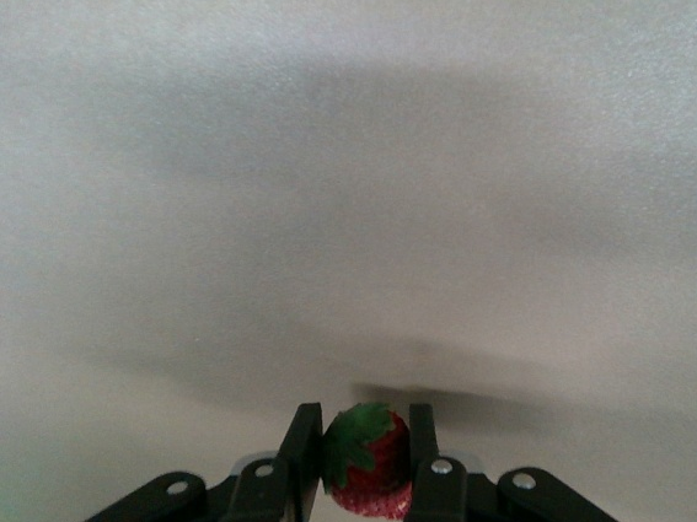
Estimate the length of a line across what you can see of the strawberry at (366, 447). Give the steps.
Actual span: about 3.2 cm
Endpoints: (366, 403), (366, 515)
Apparent span = 515 - 403 = 112 px
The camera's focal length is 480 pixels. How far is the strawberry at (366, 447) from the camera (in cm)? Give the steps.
Distance from the camera = focal length * actual span / apparent span = 480 * 3.2 / 112 = 13.7 cm
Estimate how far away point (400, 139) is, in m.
0.143
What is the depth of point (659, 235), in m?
0.135
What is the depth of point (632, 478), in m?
0.161
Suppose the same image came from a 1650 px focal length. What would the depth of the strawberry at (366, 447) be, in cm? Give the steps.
Distance from the camera = focal length * actual span / apparent span = 1650 * 3.2 / 112 = 47.1 cm
